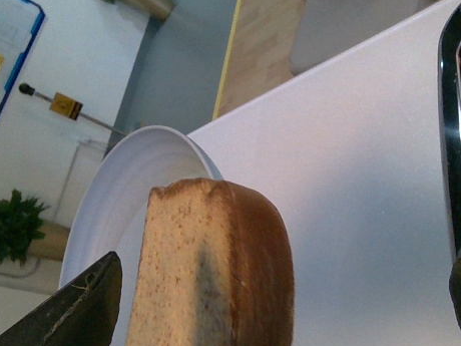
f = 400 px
Question: how far to strafe and how far to raise or lower to aim at the bread located at (213, 306)
Answer: Left by 0.8 in, down by 1.0 in

Question: The plate located at (123, 195) closer than 5 in to the fingertips?
Answer: Nope

